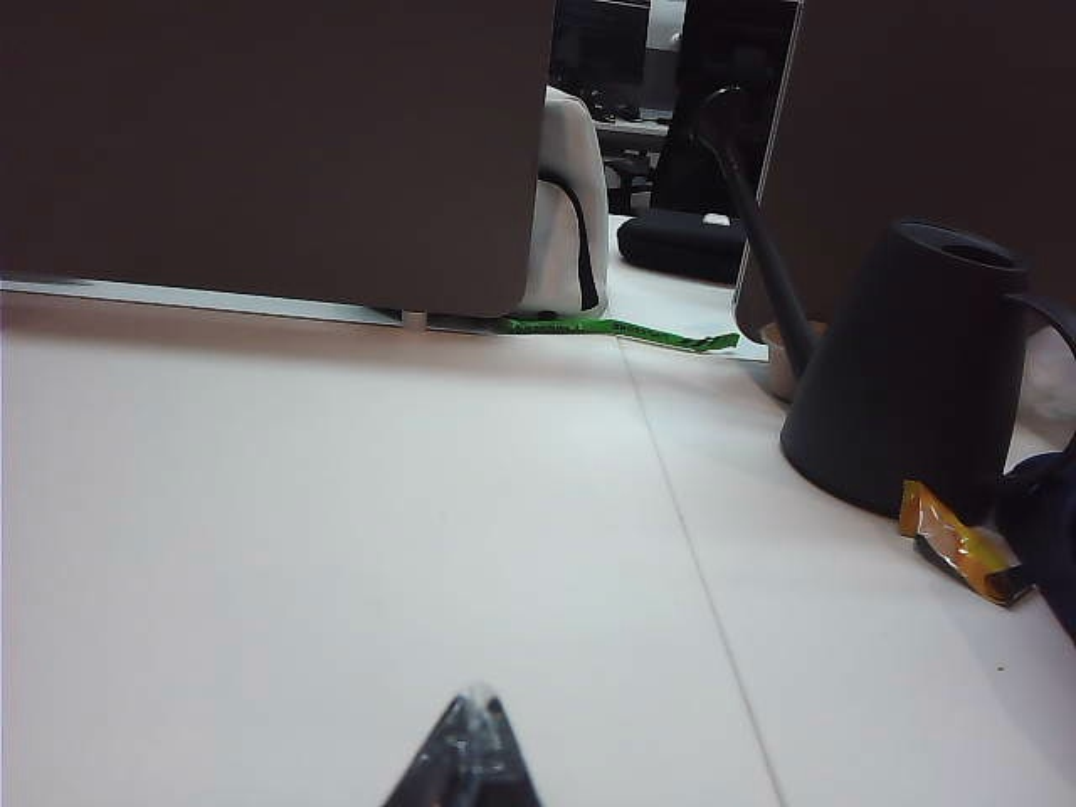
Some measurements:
how far is the dark watering can seen at (917,389) from the orange wrapper seen at (959,542) in real life
(in cm) Tell me briefly. Answer: 9.5 centimeters or so.
Could you tell me the width of the orange wrapper? (in cm) Tell me briefly. Answer: Maybe 3.2 centimeters.
Give me the depth of the dark watering can. (in cm) Answer in a sentence. Answer: It's 47.9 centimeters away.
For this image, determine the depth of the orange wrapper. (in cm) Tell me briefly. Answer: Close to 45.4 centimeters.
